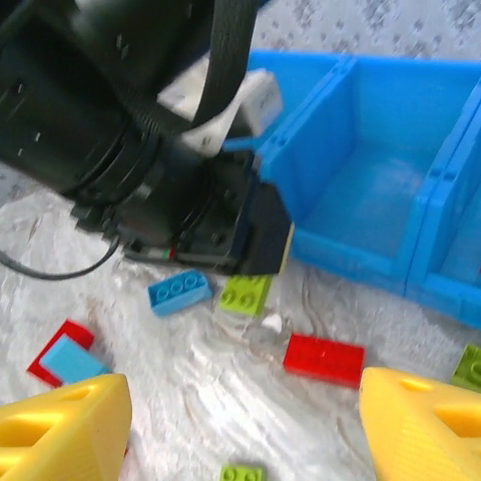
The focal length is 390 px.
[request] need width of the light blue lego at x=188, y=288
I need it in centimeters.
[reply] 3.8 cm
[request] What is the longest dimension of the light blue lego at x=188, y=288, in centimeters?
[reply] 6.3 cm
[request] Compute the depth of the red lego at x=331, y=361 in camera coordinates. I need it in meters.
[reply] 0.324 m
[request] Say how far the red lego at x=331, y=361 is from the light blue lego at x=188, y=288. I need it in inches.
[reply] 6.5 in
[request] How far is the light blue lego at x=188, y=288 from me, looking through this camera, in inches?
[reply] 16.2 in
